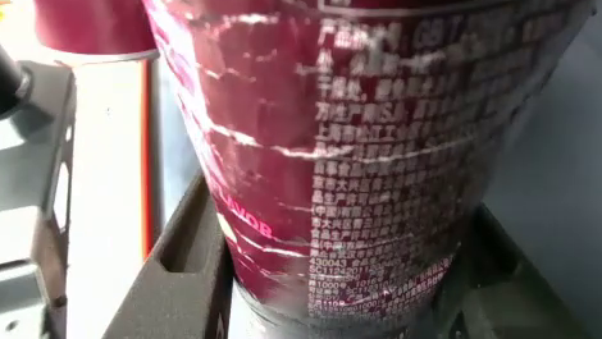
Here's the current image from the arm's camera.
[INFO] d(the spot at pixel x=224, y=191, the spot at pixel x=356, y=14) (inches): 1.5
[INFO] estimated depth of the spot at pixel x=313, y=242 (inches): 2.6
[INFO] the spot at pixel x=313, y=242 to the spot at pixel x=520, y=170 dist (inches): 7.9
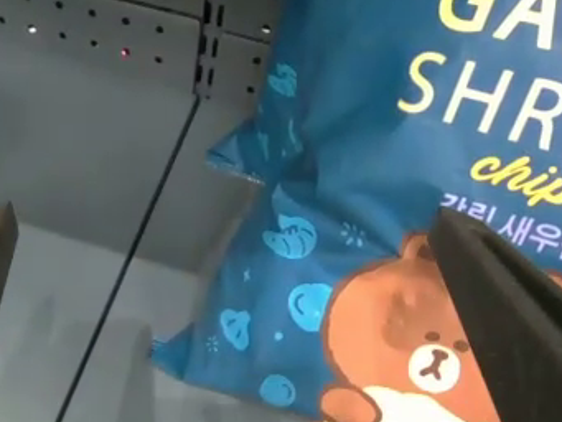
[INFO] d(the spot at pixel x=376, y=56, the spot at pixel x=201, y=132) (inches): 8.3
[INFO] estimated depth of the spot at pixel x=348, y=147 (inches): 7.7
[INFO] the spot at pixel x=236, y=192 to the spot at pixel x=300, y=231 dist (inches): 5.7
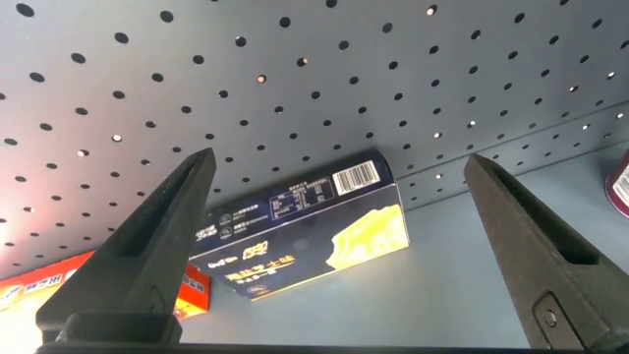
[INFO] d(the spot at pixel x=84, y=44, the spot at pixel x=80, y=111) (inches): 1.7
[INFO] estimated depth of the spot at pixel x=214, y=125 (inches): 8.2
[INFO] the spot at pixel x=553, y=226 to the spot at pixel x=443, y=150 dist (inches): 7.2
